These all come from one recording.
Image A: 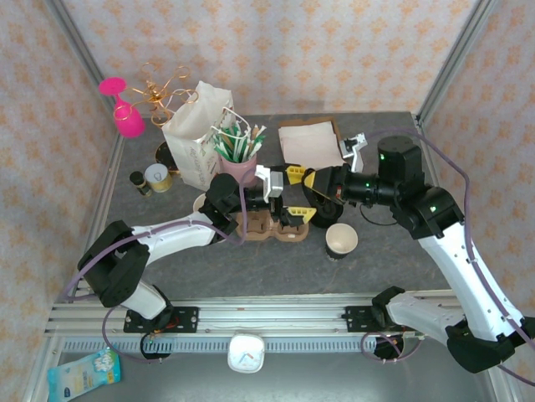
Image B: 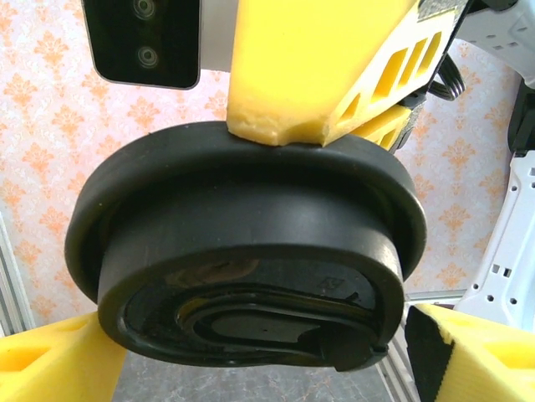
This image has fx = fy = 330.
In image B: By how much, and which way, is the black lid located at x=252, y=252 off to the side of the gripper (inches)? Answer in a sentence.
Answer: Lining my fingers up with the black lid located at x=252, y=252 takes a sideways move of 0.1 inches left.
